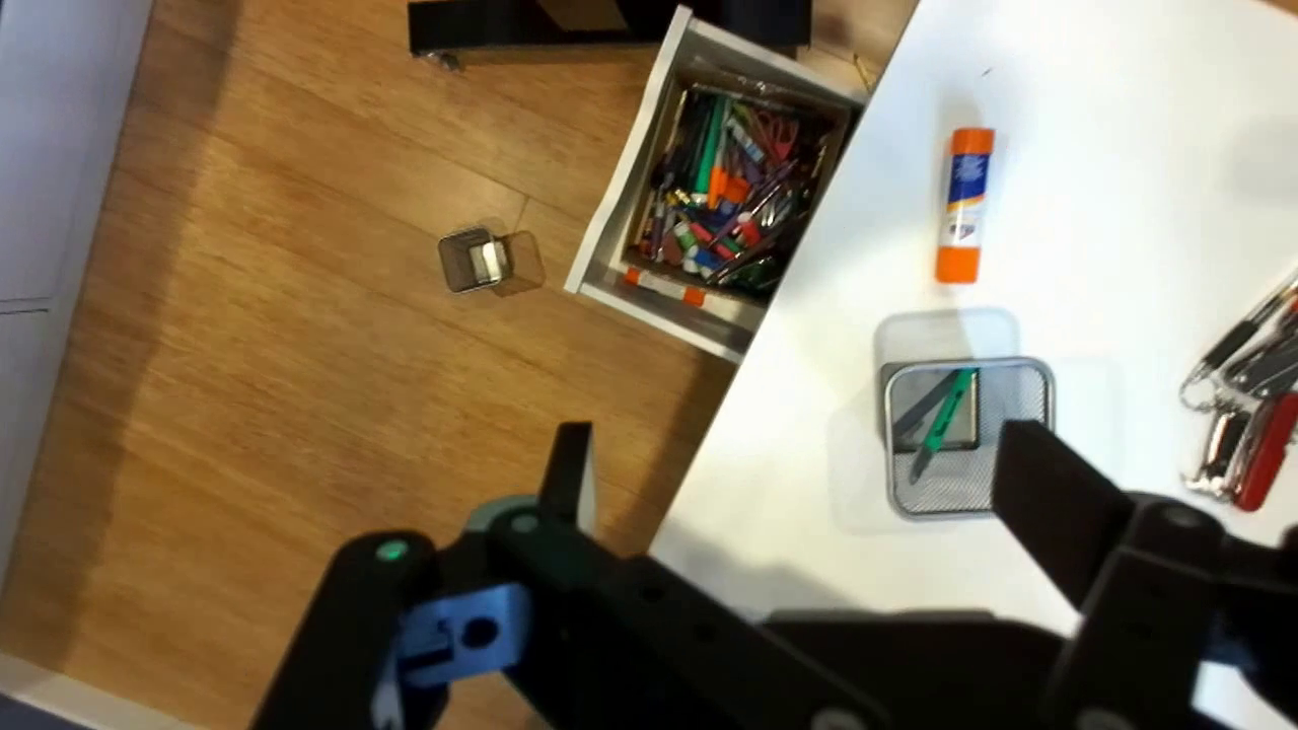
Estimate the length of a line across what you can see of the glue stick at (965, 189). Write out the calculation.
Actual size: about 10.6 cm
Edge pixels: (954, 284), (973, 128)
Size in the image = sqrt((973 - 954)^2 + (284 - 128)^2) = 157 px
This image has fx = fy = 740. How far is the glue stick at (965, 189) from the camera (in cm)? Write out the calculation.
Depth = focal length * actual size / size in the image = 740 * 10.6 / 157 = 50.0 cm
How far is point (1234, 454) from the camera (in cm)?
53.8
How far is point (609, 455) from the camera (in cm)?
139.5
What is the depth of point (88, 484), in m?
1.531
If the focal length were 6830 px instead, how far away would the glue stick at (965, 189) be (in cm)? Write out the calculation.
Depth = focal length * actual size / size in the image = 6830 * 10.6 / 157 = 461.1 cm
